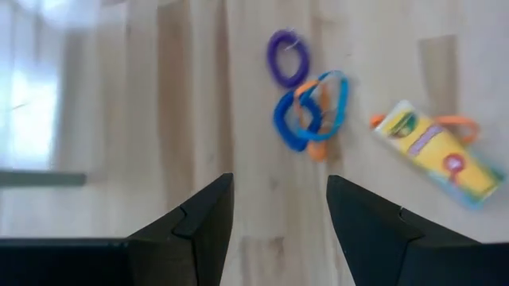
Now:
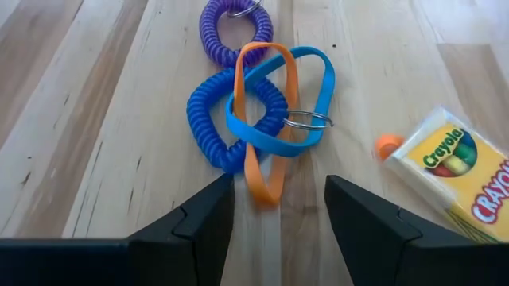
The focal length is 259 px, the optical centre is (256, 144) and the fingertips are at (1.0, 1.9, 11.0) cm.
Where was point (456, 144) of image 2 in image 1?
[407, 120]
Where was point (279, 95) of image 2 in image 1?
[318, 107]
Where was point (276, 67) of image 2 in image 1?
[315, 88]
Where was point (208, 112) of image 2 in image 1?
[283, 118]
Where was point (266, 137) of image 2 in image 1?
[313, 135]
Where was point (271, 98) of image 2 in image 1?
[314, 108]
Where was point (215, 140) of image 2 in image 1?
[290, 136]
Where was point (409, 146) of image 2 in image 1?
[384, 123]
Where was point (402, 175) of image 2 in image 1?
[379, 139]
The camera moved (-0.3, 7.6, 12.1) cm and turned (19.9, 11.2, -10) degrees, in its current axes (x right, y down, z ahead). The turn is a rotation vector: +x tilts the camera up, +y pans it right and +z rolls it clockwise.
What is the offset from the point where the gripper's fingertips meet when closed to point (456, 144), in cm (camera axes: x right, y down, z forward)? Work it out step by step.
In image 1: (407, 120)
Lens distortion: small
Without the rotation = (407, 120) rotated by (-19.9, -11.2, 10) degrees = (344, 231)
Shift in x = 344 - 456 = -112 px
Pixels from centre = 344 - 256 = 88 px
Depth = (focal length · move right - pixels from centre · move ahead) / shift = (259 · (-0.3) - 88 · 12.1) / (-112) = (-77.7 - 1064.8) / (-112) = -1142.5 / (-112) = 10.2 cm
Right of the camera = (x - centre x) · depth / focal length = (456 - 256) · 10.2 / 259 = 7.9 cm
Down from the camera = (y - centre y) · depth / focal length = (144 - 144) · 10.2 / 259 = 0.0 cm
Offset = (right, down, depth) - fingertips = (7.9, 0.0, 10.2) - (1.0, 1.9, 11.0) = (6.9, -1.9, -0.8) cm
If I closed now, would that point be between the fingertips? no
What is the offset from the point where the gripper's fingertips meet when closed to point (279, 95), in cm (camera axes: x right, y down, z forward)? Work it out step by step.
In image 1: (318, 107)
Lens distortion: small
Without the rotation = (318, 107) rotated by (-19.9, -11.2, 10) degrees = (264, 204)
Shift in y = 204 - 95 = 109 px
Pixels from centre = 204 - 144 = 60 px
Depth = (focal length · move down - pixels from centre · move ahead) / shift = (259 · 7.6 - 60 · 12.1) / 109 = (1968.4 - 726) / 109 = 1242.4 / 109 = 11.4 cm
Right of the camera = (x - centre x) · depth / focal length = (279 - 256) · 11.4 / 259 = 1.0 cm
Down from the camera = (y - centre y) · depth / focal length = (95 - 144) · 11.4 / 259 = -2.2 cm
Offset = (right, down, depth) - fingertips = (1.0, -2.2, 11.4) - (1.0, 1.9, 11.0) = (0.0, -4.1, 0.4) cm
If I closed now, would that point be between the fingertips? no
